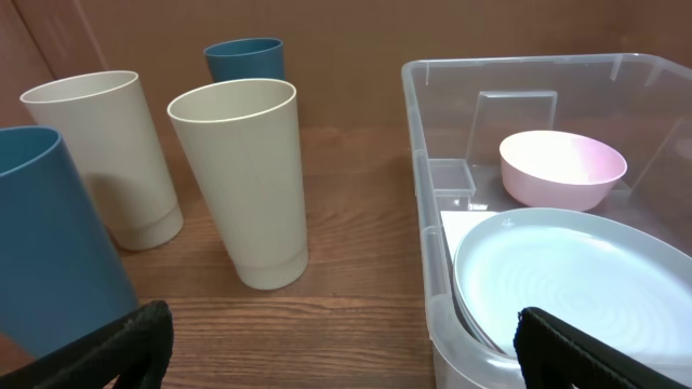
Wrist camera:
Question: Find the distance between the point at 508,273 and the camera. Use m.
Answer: 0.293

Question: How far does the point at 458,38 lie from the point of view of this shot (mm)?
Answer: 525

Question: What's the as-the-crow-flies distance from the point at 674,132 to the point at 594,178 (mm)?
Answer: 86

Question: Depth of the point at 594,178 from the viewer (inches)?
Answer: 14.3

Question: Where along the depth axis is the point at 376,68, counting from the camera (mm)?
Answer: 556

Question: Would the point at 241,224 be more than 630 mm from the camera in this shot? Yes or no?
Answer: no

